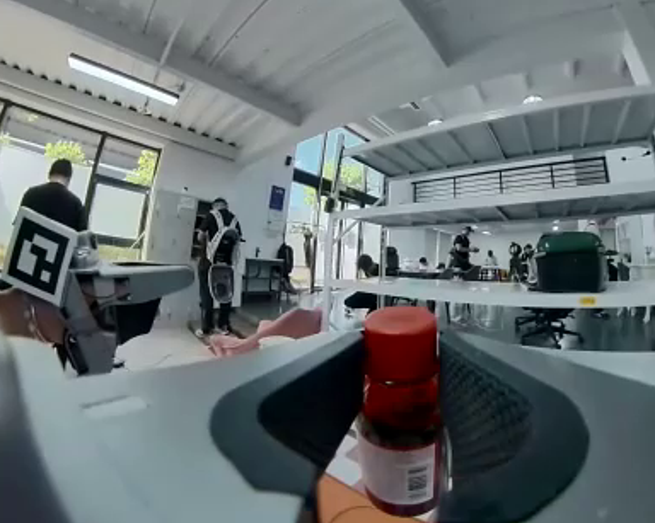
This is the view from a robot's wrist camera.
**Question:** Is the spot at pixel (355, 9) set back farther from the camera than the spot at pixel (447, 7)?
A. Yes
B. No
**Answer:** A

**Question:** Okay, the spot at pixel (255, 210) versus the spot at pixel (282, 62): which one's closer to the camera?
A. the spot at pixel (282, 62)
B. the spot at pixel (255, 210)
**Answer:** A

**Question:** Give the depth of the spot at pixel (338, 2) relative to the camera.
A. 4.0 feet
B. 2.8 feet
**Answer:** A

